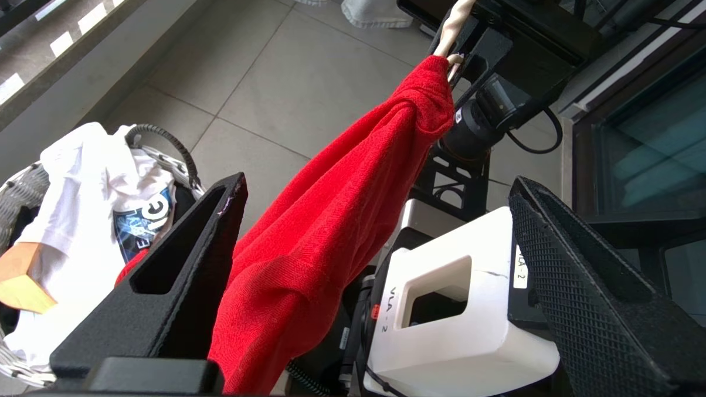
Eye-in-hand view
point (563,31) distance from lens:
20.3 cm
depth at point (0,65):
72.3 cm
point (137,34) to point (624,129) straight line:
171.2 cm
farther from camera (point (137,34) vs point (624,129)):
point (624,129)
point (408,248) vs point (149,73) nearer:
point (408,248)
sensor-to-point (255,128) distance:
116.2 cm
